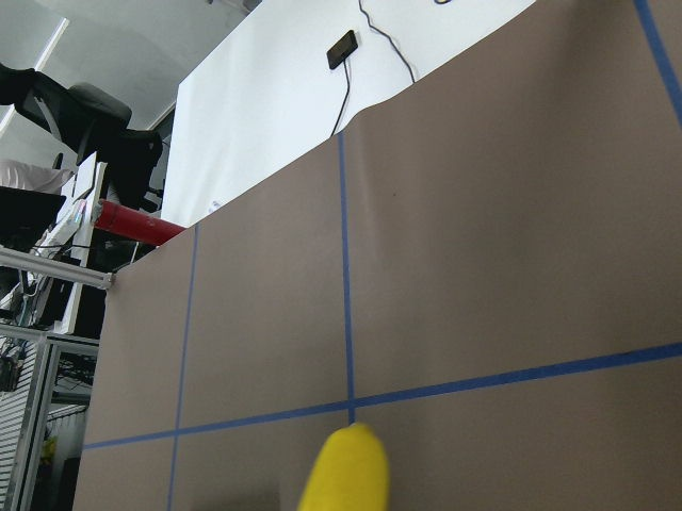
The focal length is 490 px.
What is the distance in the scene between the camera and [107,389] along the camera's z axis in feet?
3.088

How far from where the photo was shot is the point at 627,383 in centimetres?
38.3

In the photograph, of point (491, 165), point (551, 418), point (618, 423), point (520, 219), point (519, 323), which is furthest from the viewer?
point (491, 165)

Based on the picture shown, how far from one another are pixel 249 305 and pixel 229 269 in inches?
3.63

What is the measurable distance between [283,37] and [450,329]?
875mm

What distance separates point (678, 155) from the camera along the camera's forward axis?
0.407 m

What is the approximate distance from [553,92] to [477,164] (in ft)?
0.334

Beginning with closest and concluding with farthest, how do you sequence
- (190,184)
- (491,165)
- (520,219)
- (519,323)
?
(519,323) < (520,219) < (491,165) < (190,184)

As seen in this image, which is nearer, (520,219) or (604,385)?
(604,385)

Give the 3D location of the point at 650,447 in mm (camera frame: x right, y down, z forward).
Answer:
(228, 143, 361)

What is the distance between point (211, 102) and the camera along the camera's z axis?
1.266 meters

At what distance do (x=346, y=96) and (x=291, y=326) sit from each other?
475mm

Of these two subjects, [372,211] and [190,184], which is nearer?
[372,211]

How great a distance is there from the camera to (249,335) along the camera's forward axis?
70.6cm

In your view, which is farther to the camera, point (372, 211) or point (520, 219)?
point (372, 211)

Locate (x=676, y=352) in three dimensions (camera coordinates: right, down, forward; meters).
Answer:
(0.252, 0.075, 0.368)

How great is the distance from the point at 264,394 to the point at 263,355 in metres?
0.053

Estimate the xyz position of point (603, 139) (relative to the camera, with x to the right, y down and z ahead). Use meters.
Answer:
(0.242, -0.105, 0.452)

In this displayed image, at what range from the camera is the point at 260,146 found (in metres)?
1.051

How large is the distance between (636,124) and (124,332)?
2.983ft

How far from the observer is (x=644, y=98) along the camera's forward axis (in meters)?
0.439

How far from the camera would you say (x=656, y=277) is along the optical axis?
1.284 ft

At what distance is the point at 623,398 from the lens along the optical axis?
1.250 feet
